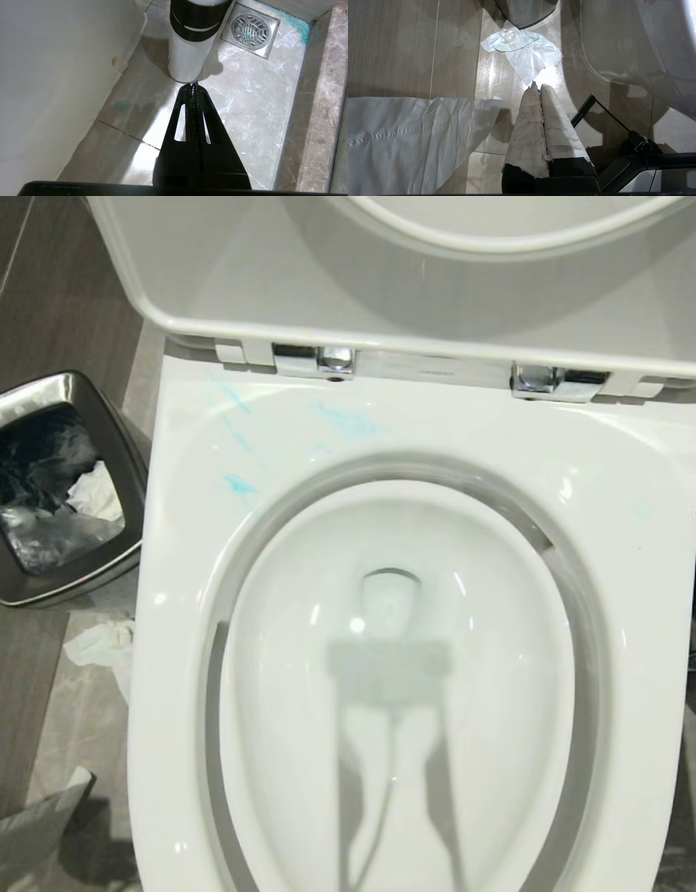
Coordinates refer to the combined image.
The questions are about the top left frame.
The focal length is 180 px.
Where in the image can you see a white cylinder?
(187, 57)

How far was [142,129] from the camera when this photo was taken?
303 mm

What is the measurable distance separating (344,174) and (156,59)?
0.35 m

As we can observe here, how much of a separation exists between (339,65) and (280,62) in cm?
9.3

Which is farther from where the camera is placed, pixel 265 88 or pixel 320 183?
pixel 265 88

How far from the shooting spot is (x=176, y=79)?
0.32 m

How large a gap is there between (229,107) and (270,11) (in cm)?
25.1

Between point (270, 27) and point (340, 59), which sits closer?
point (340, 59)

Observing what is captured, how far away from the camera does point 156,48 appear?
351mm

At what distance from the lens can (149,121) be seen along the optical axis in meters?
0.31

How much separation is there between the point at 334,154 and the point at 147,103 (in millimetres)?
310

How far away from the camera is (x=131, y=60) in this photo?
1.113ft

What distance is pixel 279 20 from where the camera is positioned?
383mm

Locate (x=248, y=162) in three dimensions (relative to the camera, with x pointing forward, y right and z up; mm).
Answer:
(298, 130, -109)

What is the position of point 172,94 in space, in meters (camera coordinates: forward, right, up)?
(0.327, -0.002, 0.009)

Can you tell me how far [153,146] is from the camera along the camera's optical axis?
297mm

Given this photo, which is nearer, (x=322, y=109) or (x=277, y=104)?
(x=322, y=109)

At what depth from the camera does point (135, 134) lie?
300 millimetres
